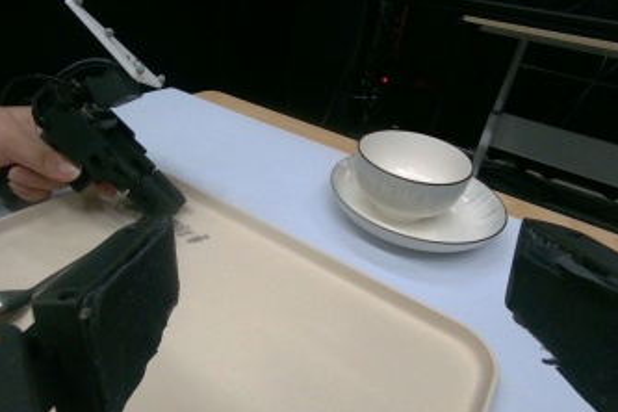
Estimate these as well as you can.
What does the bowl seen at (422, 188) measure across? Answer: about 10.8 cm
